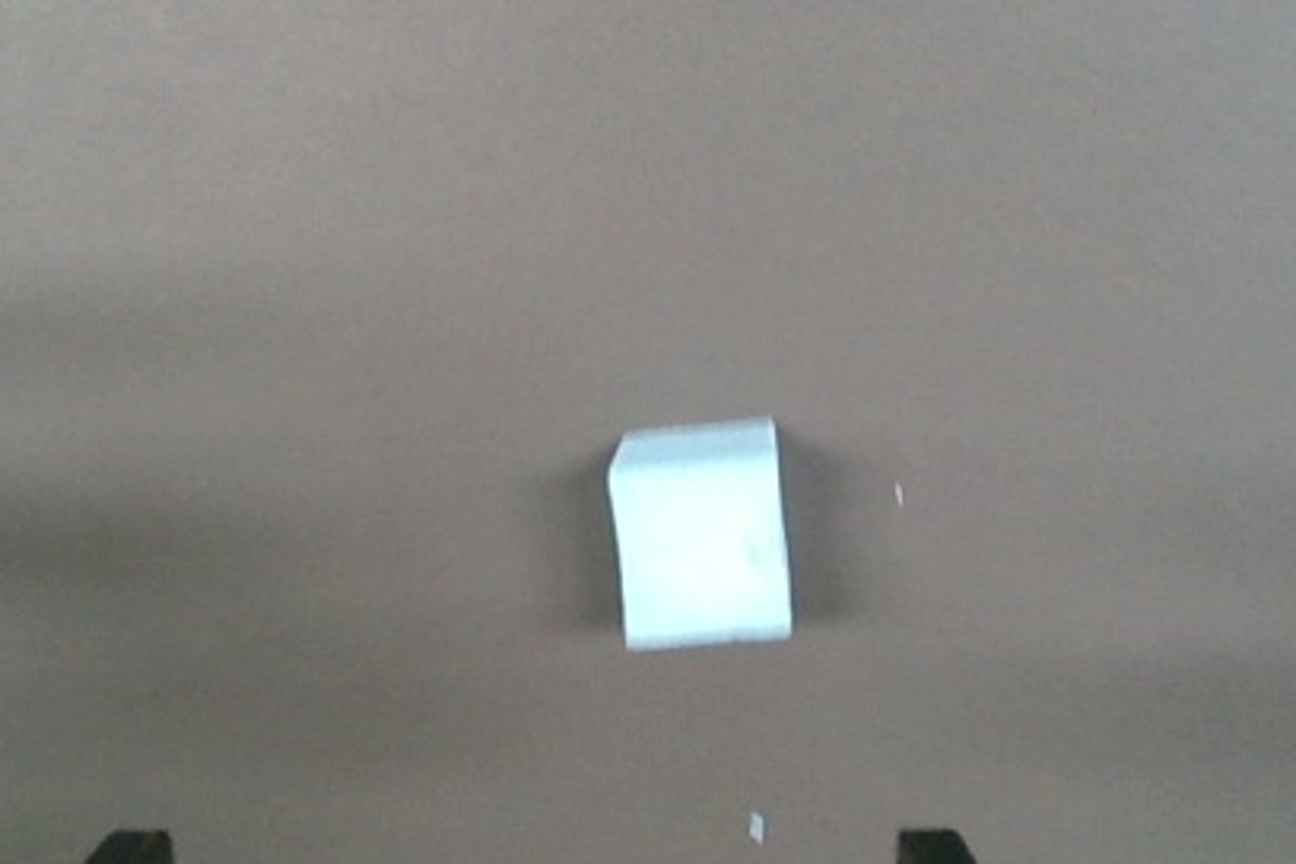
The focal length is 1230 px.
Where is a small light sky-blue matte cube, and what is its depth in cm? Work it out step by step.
Pixel: (700, 538)
Edge pixels: (618, 543), (782, 528)
Span in pixels = √((782 - 618)² + (543 - 528)²) = 165 px
Physical span ≈ 5.6 cm
Distance = focal length × physical span / span in pixels = 1230 × 5.6 / 165 = 41.7 cm
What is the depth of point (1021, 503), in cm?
46.2
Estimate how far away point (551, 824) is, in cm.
51.1
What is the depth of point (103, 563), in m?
0.51
